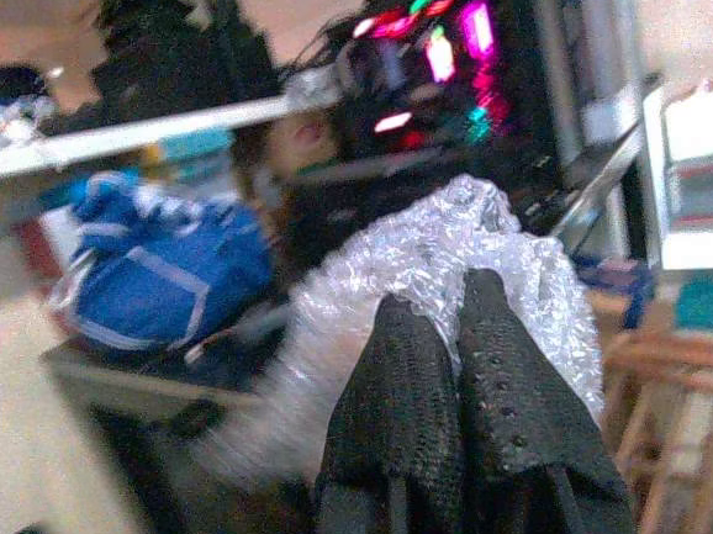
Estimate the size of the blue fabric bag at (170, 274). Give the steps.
Physical size ≈ 25.4 cm
Edge pixels: (75, 253), (258, 295)
Apparent size = √((258 - 75)² + (295 - 253)²) = 188 px
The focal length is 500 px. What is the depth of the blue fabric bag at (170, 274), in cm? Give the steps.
Depth = focal length · physical size / apparent size = 500 · 25.4 / 188 = 67.6 cm
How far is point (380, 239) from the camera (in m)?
0.118
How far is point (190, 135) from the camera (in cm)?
79.8
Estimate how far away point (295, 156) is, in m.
1.010
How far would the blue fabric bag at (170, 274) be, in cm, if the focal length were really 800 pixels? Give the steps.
Depth = focal length · physical size / apparent size = 800 · 25.4 / 188 = 108.1 cm
